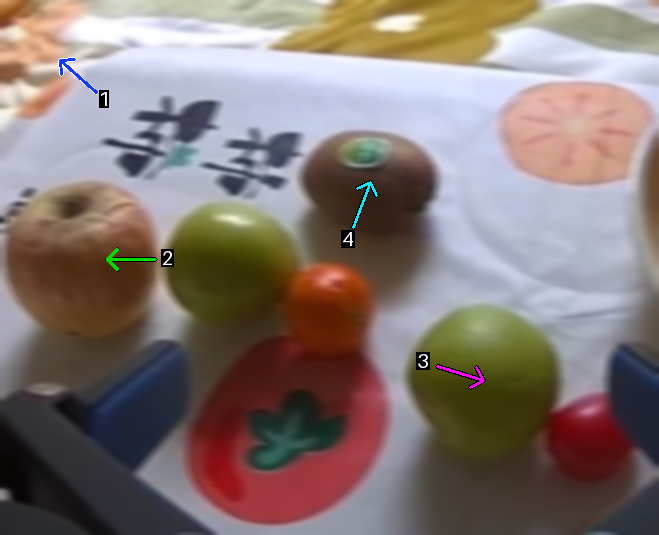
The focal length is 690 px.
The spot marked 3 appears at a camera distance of 22.0 centimeters.
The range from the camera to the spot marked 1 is 87.3 centimeters.
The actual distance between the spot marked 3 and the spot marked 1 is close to 83.6 centimeters.
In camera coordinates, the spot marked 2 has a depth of 27.6 centimeters.
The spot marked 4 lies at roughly 29.9 centimeters from the camera.
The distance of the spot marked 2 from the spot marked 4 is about 11.6 centimeters.
